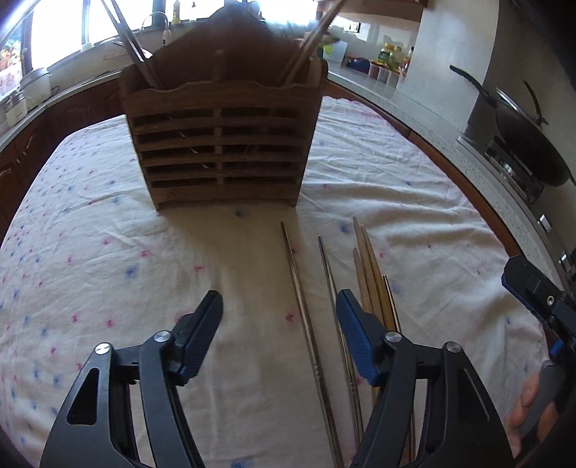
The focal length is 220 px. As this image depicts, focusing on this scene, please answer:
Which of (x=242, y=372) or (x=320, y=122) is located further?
(x=320, y=122)

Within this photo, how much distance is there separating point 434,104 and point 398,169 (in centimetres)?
59.0

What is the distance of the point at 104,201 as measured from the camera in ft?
0.624

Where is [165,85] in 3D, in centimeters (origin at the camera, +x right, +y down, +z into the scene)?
(-9.8, -13.1, 14.2)

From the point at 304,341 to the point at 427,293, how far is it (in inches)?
4.99

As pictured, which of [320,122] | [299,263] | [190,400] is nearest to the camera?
[190,400]

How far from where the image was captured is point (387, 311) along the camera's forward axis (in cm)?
15.1

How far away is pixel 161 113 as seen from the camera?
12.5cm

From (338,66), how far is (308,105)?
1130mm

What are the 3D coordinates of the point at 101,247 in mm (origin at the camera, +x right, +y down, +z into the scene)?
(-159, 10, 156)

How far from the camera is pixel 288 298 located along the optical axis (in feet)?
0.506

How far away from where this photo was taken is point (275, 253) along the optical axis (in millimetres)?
178

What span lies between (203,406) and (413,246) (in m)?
0.231

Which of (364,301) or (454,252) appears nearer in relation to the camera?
(364,301)

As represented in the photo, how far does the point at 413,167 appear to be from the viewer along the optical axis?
31.7cm

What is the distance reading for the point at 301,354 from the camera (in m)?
0.130

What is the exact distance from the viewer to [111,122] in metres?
0.324

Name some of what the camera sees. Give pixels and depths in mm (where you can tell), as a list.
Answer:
- white flower-print tablecloth (90, 252): 150 mm
- stove (513, 171)
- slatted wooden utensil holder (220, 144): 154 mm
